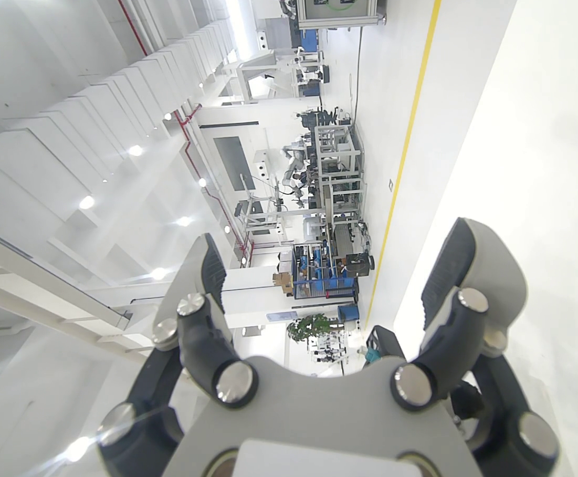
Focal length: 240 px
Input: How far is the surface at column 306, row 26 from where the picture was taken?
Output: about 2.29 m
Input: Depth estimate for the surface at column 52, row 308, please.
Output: about 4.16 m
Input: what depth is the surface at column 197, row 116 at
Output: about 6.35 m
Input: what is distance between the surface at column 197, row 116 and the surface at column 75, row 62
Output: about 3.59 m
